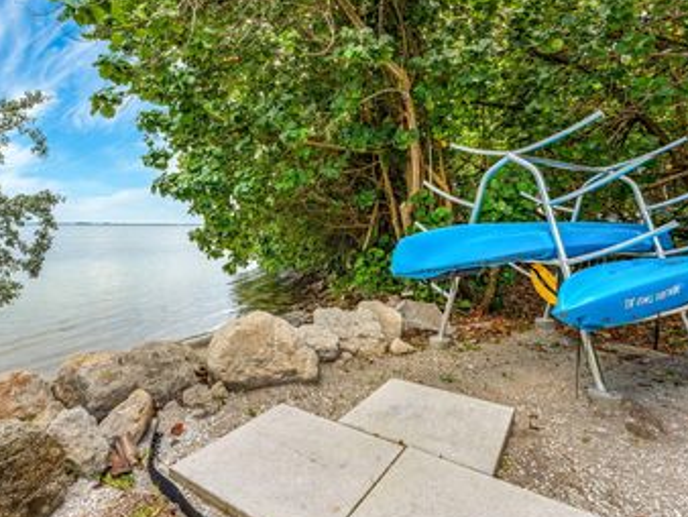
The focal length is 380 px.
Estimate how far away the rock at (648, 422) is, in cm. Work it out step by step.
Edges: (625, 410), (667, 432)
Actual span ≈ 27.5 cm
Span in pixels = √((667 − 625)² + (432 − 410)²) = 47 px
Distance from the camera = focal length × actual span / span in pixels = 380 × 27.5 / 47 = 222.3 cm
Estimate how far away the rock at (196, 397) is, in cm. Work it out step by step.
Edges: (179, 399), (215, 398)
Actual span ≈ 23.5 cm
Span in pixels = √((215 − 179)² + (399 − 398)²) = 36 px
Distance from the camera = focal length × actual span / span in pixels = 380 × 23.5 / 36 = 248.1 cm
